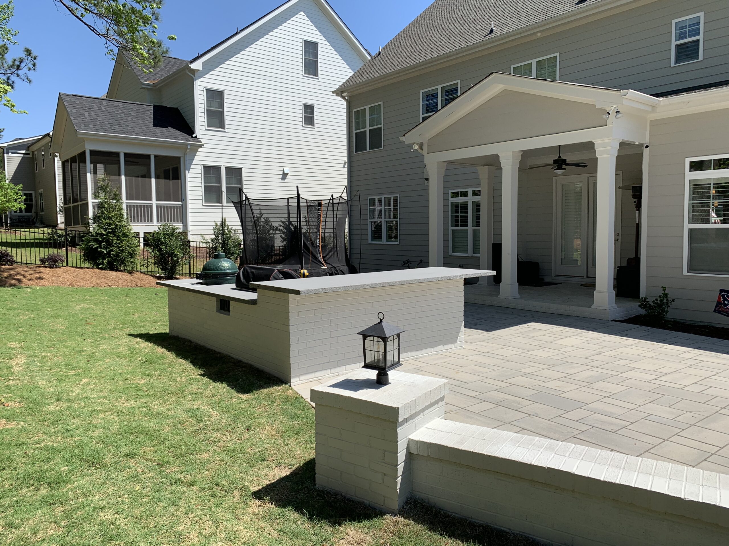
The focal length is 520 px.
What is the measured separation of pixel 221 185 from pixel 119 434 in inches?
658

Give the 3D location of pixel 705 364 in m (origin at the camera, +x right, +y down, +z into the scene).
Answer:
(3.97, 1.06, 6.09)

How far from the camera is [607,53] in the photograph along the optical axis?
11.1 meters

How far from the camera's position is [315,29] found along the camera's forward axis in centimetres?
2167

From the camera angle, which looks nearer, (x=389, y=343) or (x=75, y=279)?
(x=389, y=343)

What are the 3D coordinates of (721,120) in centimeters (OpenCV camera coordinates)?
(551, -236, 809)

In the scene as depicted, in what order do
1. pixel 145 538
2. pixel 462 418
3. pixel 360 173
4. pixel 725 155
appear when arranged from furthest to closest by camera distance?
pixel 360 173
pixel 725 155
pixel 462 418
pixel 145 538

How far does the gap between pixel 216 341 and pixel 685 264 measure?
754cm

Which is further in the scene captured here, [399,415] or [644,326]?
[644,326]

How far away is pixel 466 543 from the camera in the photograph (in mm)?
2846

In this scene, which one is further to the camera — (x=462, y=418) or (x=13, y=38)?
(x=13, y=38)

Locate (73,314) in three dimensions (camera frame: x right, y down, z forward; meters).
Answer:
(-4.86, 0.70, 8.73)

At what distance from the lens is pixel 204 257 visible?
59.9 ft

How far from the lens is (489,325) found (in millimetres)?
8484

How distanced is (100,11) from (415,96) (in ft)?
27.2

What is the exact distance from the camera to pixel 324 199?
22.8 m

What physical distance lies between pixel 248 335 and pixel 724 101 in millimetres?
7725

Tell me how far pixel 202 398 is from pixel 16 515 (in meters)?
2.12

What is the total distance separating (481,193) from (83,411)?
31.7 feet

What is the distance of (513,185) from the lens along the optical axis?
1000 cm

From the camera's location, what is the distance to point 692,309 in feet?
28.3

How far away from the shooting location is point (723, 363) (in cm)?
612

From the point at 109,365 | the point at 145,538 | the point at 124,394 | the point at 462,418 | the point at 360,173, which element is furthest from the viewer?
the point at 360,173
